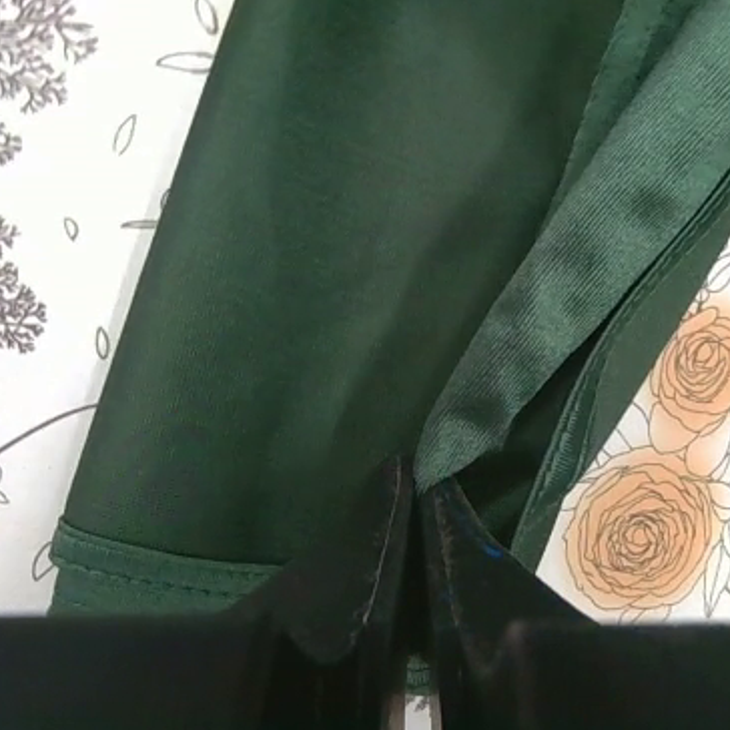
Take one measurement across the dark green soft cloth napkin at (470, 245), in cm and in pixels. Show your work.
True span ≈ 10.3 cm
Opposite edges: (185, 144), (676, 318)
Span in pixels = √((676 - 185)² + (318 - 144)²) = 521 px
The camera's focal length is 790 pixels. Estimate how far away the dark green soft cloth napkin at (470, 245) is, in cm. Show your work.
Depth = focal length · true span / span in pixels = 790 · 10.3 / 521 = 15.6 cm
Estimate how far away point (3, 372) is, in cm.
14.2
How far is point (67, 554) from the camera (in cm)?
14.8
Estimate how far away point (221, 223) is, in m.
0.140
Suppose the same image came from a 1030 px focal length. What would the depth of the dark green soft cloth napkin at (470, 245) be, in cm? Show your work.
Depth = focal length · true span / span in pixels = 1030 · 10.3 / 521 = 20.4 cm
